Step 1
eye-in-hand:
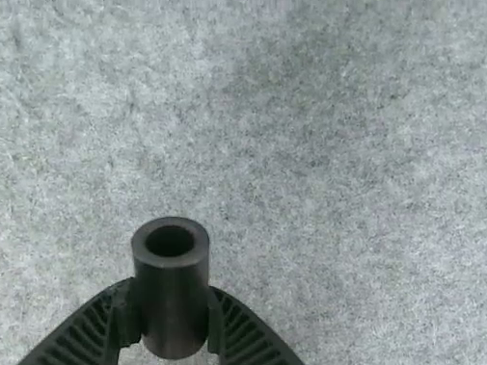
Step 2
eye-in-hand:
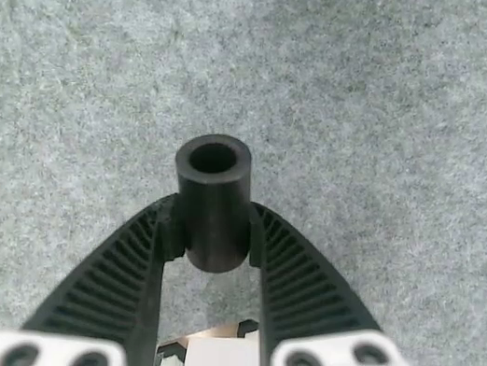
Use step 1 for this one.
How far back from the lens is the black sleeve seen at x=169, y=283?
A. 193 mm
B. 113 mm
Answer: B. 113 mm
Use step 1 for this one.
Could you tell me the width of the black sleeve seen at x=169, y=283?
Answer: 20 mm.
